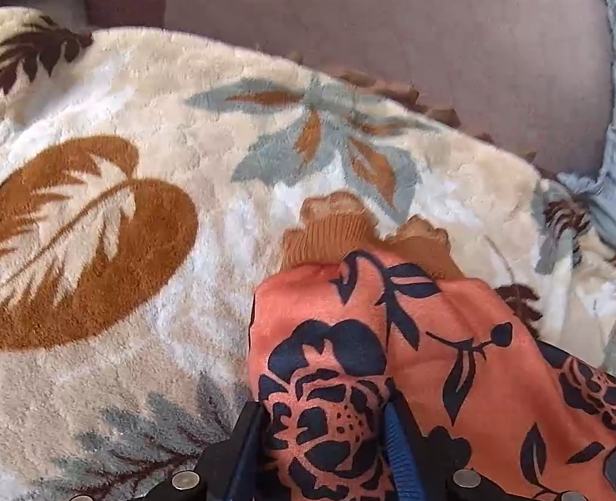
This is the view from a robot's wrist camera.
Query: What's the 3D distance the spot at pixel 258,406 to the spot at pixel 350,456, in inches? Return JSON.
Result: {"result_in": 1.3}
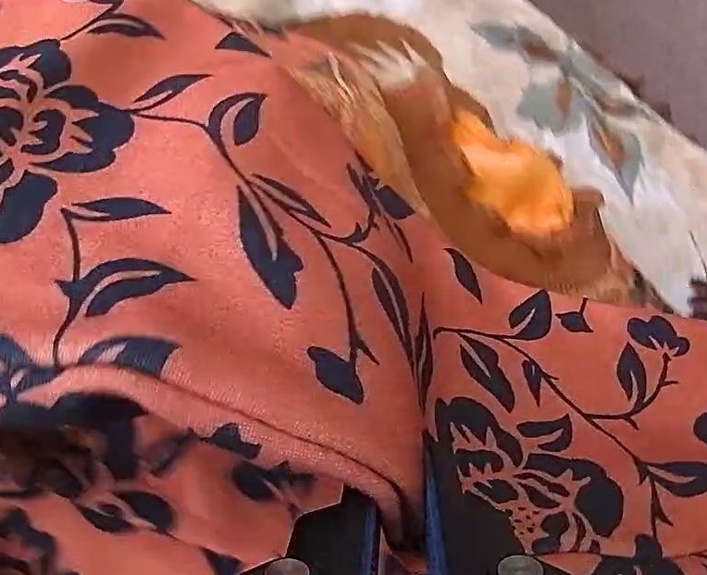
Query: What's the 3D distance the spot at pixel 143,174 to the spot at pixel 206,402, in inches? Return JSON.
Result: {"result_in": 2.1}
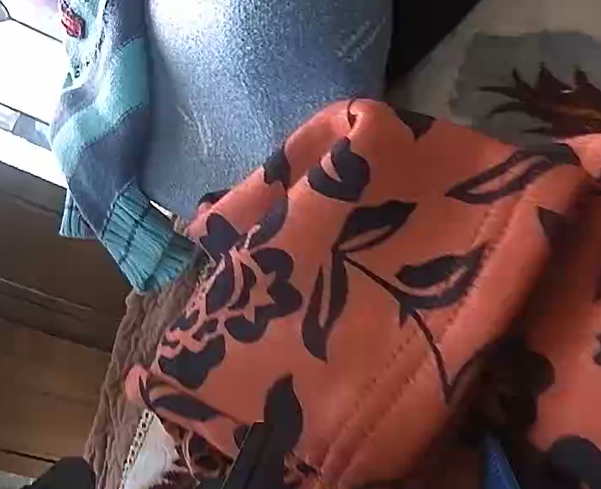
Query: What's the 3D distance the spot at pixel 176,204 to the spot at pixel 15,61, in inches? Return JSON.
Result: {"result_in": 21.2}
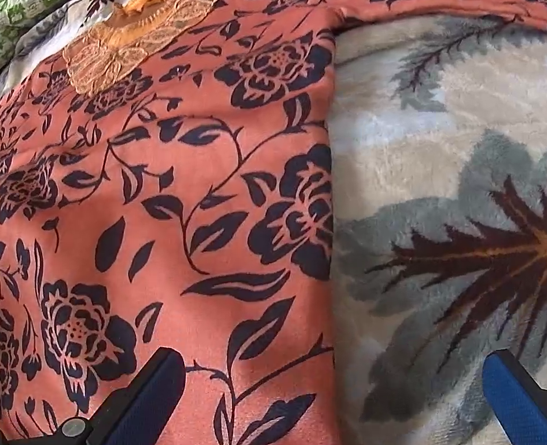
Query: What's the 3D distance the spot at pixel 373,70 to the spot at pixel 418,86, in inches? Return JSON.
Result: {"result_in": 1.3}
